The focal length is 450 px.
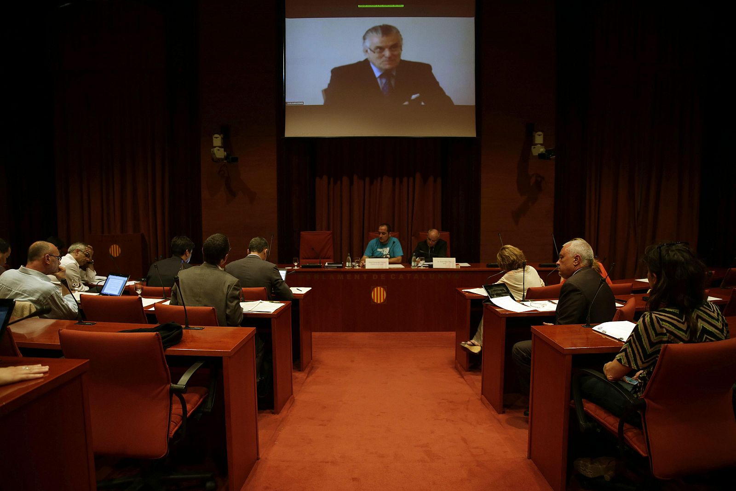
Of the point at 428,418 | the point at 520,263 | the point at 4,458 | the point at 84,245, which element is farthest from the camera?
the point at 84,245

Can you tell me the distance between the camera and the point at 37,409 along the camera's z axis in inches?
46.3

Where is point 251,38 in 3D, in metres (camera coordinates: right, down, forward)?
(-1.63, -2.90, 6.31)

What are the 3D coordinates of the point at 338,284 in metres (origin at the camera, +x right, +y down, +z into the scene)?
(-0.32, 0.43, 5.00)

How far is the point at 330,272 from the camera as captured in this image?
4.97 m

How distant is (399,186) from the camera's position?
718cm

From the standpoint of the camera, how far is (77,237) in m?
7.02

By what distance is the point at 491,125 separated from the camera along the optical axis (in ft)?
21.1

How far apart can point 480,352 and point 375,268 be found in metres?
1.67

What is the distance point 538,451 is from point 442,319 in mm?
2772

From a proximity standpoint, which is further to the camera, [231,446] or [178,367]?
[178,367]

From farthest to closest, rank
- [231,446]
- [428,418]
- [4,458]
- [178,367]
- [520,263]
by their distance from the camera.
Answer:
[520,263], [428,418], [178,367], [231,446], [4,458]

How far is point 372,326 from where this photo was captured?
5.01 m

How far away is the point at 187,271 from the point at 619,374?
7.50ft

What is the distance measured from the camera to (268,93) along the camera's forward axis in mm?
6387

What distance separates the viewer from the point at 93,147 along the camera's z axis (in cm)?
693

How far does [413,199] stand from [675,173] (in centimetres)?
383

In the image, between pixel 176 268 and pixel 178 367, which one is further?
pixel 176 268

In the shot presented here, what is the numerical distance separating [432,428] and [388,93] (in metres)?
4.96

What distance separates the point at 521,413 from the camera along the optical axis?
2938 millimetres

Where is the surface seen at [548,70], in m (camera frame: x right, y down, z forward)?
(2.55, -2.48, 6.37)

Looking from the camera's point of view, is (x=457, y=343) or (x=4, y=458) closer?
(x=4, y=458)

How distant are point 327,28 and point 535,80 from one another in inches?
119
